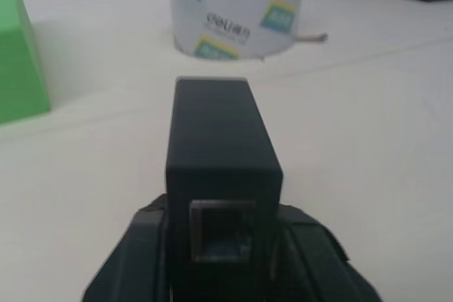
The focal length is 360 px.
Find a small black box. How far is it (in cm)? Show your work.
Pixel: (223, 169)
Endpoints: (168, 220), (274, 220)
Size in the image = 274 - 168 = 106 px
Actual size ≈ 2.1 cm
Depth = focal length × actual size / size in the image = 360 × 2.1 / 106 = 7.1 cm
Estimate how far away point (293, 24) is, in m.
0.244
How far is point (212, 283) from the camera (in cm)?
7.7
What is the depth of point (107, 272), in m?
0.064
